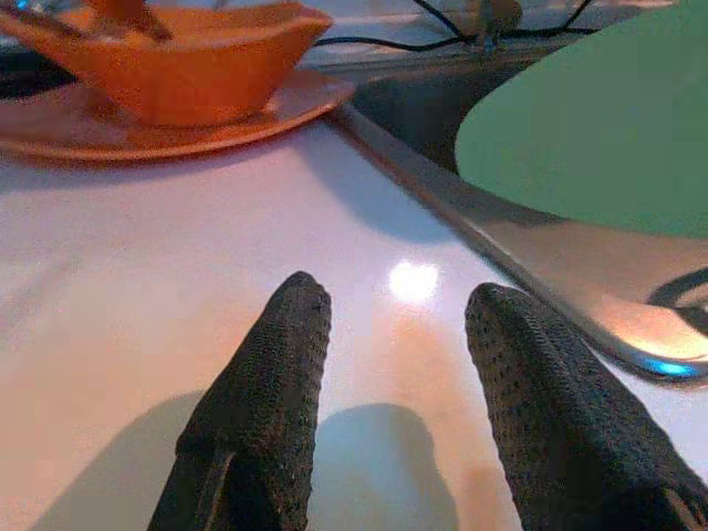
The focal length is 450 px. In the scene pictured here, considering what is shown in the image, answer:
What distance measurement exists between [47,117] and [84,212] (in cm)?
11.7

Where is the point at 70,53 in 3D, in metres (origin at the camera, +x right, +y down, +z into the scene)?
(-0.143, -0.105, 0.220)

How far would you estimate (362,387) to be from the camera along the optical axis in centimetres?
12.1

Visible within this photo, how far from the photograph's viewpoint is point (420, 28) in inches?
20.22

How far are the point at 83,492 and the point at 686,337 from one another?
0.532ft

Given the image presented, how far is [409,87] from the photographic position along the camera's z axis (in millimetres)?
455

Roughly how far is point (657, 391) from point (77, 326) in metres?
0.171

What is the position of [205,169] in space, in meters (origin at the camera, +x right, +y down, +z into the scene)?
(-0.081, -0.051, 0.235)

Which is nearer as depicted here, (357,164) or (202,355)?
(202,355)

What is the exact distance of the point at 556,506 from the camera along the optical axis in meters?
0.062

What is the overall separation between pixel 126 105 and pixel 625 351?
0.905ft

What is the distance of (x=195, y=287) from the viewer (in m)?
0.155

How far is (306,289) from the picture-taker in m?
0.094

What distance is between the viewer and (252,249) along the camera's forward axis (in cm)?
17.3

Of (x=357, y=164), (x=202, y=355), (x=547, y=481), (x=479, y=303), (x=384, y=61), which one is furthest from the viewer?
(x=384, y=61)

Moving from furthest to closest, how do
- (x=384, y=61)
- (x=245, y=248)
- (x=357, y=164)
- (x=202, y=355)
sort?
(x=384, y=61)
(x=357, y=164)
(x=245, y=248)
(x=202, y=355)

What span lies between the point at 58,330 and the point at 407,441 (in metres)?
0.113

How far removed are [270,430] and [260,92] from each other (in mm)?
260

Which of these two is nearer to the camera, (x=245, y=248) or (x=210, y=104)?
(x=245, y=248)

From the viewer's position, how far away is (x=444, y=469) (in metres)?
0.103

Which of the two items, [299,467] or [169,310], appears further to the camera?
[169,310]

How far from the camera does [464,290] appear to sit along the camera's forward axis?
155mm

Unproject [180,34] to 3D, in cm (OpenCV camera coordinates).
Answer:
(-13.4, -17.3, 33.4)
